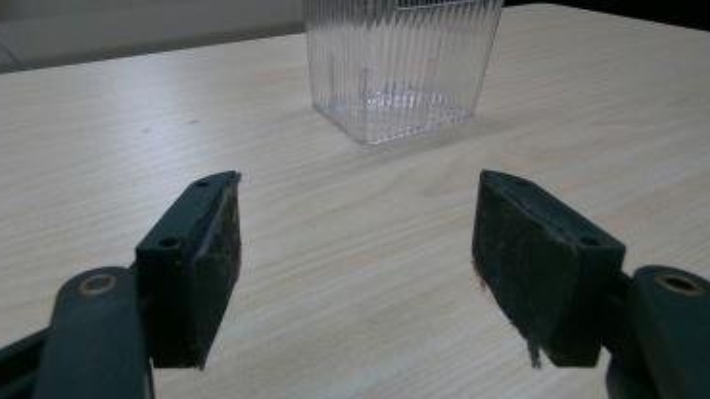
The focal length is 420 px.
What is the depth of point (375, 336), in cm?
15.1
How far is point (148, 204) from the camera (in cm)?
21.9
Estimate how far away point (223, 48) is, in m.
0.47
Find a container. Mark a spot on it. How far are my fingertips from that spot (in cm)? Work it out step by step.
Where the fingertips would meet: at (359, 196), depth ≈ 11.4 cm
Container: at (382, 73), depth ≈ 24.5 cm
Forward = object depth - fingertip depth = 24.5 - 11.4 = 13.1 cm
Right of the fingertips ≈ 2.5 cm
Down from the fingertips ≈ -6.3 cm
Total distance = sqrt(forward^2 + right^2 + down^2) = sqrt(13.1^2 + 2.5^2 + (-6.3)^2) = 14.7 cm
